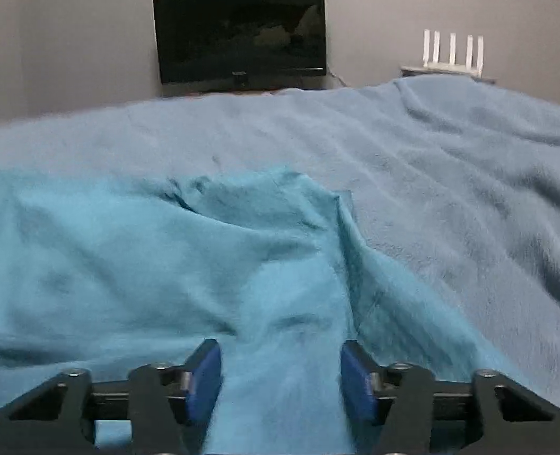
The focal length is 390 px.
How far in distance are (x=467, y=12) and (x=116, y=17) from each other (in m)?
1.832

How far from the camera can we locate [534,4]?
1.403 metres

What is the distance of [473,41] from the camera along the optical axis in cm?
156.8

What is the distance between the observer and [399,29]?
162.9cm

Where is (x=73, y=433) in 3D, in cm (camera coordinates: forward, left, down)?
(5.6, 3.8, 3.7)

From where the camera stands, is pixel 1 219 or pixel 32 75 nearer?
pixel 1 219

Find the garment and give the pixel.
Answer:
(93,267)

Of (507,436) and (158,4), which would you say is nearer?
(507,436)

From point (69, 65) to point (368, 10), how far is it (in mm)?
1720

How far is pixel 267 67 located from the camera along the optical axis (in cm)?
172.6

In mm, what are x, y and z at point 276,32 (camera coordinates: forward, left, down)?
(1645, 21, -903)

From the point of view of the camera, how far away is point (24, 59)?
1976mm

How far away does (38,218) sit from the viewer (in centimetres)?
20.6

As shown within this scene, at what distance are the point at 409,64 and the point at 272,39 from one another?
25.97 inches

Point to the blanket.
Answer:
(517, 213)

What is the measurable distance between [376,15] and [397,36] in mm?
146

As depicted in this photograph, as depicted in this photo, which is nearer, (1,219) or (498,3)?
(1,219)

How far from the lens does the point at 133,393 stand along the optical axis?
0.075 meters

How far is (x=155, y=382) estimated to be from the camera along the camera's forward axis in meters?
0.082
